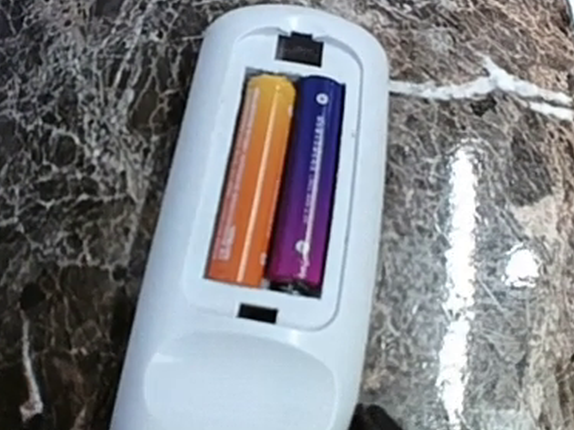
[request] When you look at this photo, can you tell me which of the two, point 480,117 or the small white plastic remote control seen at 239,395, is positioned farther away from the camera that took it? Reply in plain English.
[reply] Point 480,117 is further away.
[request] When you look at this photo, can you tell me which of the two, point 133,90 or the slim purple battery seen at 306,184, is positioned farther away from the camera that took it? Reply in plain English.
[reply] Point 133,90 is further away.
[request] When you look at this photo, can you tell me which of the two, point 57,40 or the slim orange battery seen at 250,179, is positioned farther away from the camera that took it? Reply in plain English.
[reply] Point 57,40 is further away.
[request] When you look at this photo, can you tell me which of the two, point 224,356 or point 480,134, is positioned farther away from the camera that took it? Reply in plain English.
[reply] Point 480,134 is further away.
[request] distance from camera to point 361,134 (meters)? Reply in plain English.
[reply] It's about 0.106 metres away.
[request] What's the distance to point 34,298 from the camera position (meters)? Reply in plain English.
[reply] Around 0.106 metres.
